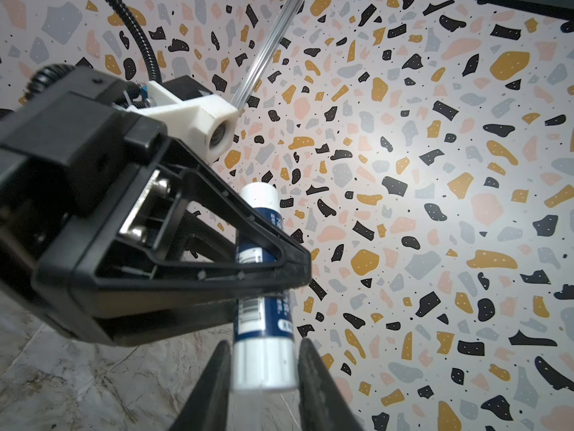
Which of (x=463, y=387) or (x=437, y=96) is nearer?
(x=463, y=387)

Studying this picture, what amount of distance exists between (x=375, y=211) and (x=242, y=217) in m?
0.58

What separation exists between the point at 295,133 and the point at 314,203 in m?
0.21

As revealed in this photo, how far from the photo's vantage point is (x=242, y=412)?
0.44 m

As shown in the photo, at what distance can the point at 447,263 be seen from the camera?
563mm

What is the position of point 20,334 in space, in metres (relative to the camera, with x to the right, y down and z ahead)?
(-0.377, 0.158, 0.309)

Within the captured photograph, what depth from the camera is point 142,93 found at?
140 mm

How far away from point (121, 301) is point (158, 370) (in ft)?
1.44

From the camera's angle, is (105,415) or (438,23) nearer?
(105,415)

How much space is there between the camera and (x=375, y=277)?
1.998 feet

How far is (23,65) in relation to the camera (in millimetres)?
396

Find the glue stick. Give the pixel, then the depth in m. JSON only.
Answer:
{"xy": [262, 324], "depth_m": 0.092}

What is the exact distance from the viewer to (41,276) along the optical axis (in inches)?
2.26

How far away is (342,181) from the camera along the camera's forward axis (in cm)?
66.7

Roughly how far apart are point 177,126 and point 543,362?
69.9cm

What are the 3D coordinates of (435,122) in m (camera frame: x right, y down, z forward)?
(0.350, -0.208, 0.611)

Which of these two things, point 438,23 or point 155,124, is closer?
point 155,124

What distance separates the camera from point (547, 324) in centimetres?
49.4
